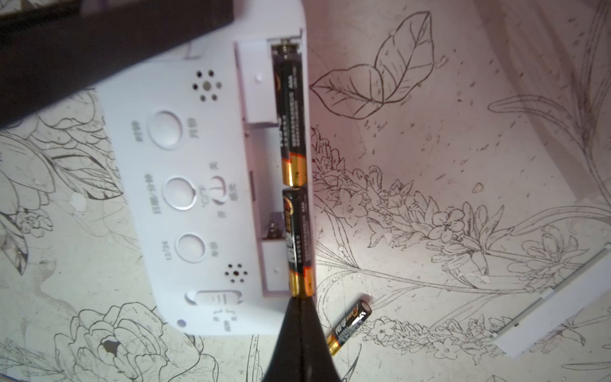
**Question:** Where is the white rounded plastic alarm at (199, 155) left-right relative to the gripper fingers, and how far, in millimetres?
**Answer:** Maybe 38 mm to the left.

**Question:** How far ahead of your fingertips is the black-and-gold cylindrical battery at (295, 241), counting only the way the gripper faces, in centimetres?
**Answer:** That'd be 0.7 cm.

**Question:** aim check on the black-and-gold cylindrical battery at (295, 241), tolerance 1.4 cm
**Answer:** No.

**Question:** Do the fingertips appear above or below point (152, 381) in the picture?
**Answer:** In the picture, the fingertips are above point (152, 381).

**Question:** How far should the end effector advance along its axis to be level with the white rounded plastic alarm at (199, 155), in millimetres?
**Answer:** Estimated 13 mm.

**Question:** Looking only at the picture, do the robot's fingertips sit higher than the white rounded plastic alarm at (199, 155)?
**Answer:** No.

